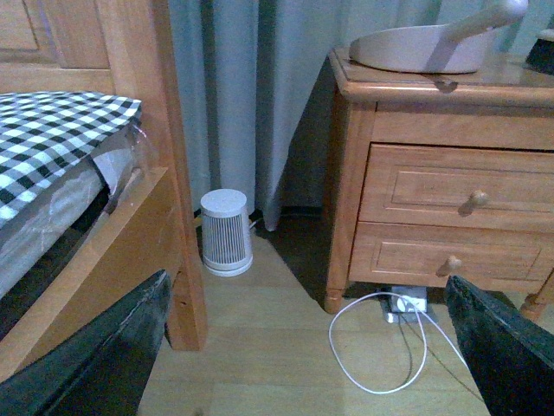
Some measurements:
[request] To end up at the power strip, should the small white ribbed bin near (225, 232) be nudged left or right?
[reply] right
[request] Is the small white ribbed bin near (225, 232) broader than 50 mm? Yes or no?
[reply] Yes
[request] In the image, to move the power strip to the small white ribbed bin near (225, 232), is the direction down or up?
[reply] up
